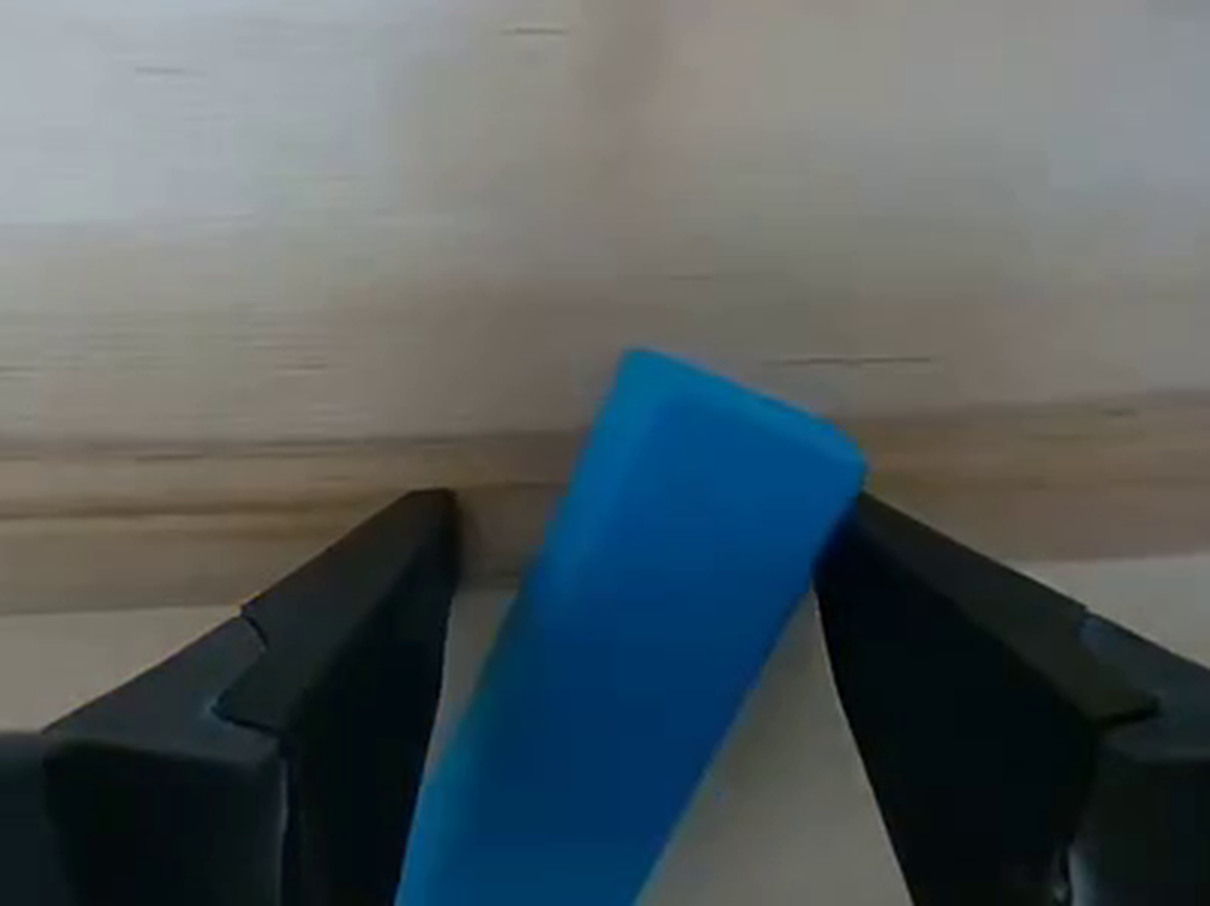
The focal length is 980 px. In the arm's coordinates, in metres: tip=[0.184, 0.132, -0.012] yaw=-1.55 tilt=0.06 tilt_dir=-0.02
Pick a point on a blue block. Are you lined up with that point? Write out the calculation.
Blue block: at (627, 636)
Where the gripper would land: (631, 536)
Offset right in the image ~ -0.002 m
Offset up in the image ~ -0.002 m
Image right, in the arm's axes = (cos(yaw), sin(yaw)) = (cos(-1.55), sin(-1.55)) = (0.021, -1.000)
Image up, in the arm's axes = (-sin(yaw), cos(yaw)) = (1.000, 0.021)
Move = offset right * image right + offset up * image up = -0.002 * (0.021, -1.000) + (-0.002) * (1.000, 0.021) = (-0.002, 0.002) m
Target = tip + move = (0.184, 0.132) + (-0.002, 0.002) = (0.182, 0.134) m
Distance to move = sqrt((-0.002)**2 + 0.002**2) = 0.003 m
Lined up (within 0.02 m)? 0.003 < 0.02, so yes
